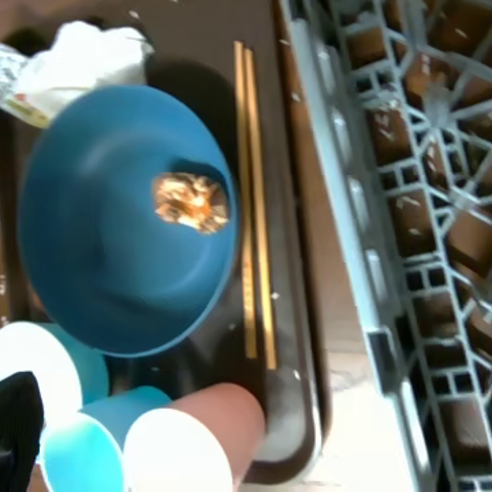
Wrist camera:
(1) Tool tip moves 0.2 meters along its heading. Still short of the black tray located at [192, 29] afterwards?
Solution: yep
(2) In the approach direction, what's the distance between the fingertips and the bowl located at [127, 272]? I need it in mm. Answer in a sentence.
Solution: The gripper's remaining advance to be level with the bowl located at [127, 272] is 265 millimeters.
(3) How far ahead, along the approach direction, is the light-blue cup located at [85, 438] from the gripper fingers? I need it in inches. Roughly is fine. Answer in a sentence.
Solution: The approach depth from the fingertips to the light-blue cup located at [85, 438] is about 6 inches.
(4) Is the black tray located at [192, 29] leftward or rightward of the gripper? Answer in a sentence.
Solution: Aligning the TCP with the black tray located at [192, 29] requires a shift to the left.
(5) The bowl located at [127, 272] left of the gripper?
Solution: yep
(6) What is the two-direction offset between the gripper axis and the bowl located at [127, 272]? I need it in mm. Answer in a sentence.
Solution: Aligning the claw with the bowl located at [127, 272] in the gripper frame takes 120 millimeters to the left and 111 millimeters down.
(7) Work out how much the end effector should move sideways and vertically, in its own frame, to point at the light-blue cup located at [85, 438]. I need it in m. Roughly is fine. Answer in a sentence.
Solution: Aligning the claw with the light-blue cup located at [85, 438] in the gripper's own frame takes 0.13 meters to the left and 0.19 meters down.
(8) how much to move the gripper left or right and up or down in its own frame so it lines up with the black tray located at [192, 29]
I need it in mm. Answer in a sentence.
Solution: In the gripper frame, pointing the fingers straight at the black tray located at [192, 29] calls for a shift of 61 millimeters to the left and 80 millimeters up.
